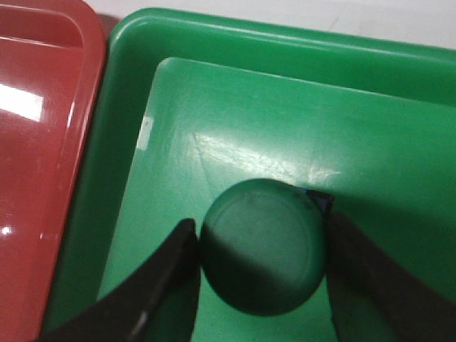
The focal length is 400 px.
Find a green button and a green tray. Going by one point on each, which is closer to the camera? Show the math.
Green button: at (263, 243), depth ≈ 11.3 cm
Green tray: at (402, 129), depth ≈ 20.6 cm
Compare the depths: 11.3 < 20.6
Closer: green button
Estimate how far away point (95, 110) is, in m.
0.219
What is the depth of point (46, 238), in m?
0.211
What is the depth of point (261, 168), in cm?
22.1
